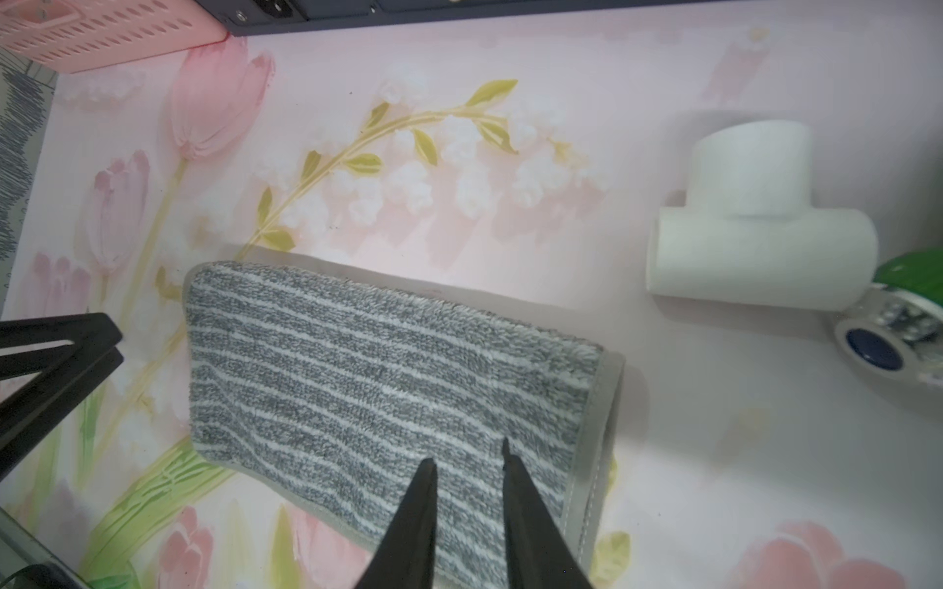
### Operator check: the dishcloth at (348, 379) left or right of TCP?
left

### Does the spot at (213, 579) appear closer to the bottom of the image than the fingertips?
yes

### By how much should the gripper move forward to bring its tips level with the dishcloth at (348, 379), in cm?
roughly 8.3 cm

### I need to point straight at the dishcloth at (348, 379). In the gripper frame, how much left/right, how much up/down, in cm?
left: 6.8 cm and down: 3.8 cm

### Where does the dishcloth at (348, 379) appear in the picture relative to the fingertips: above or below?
above

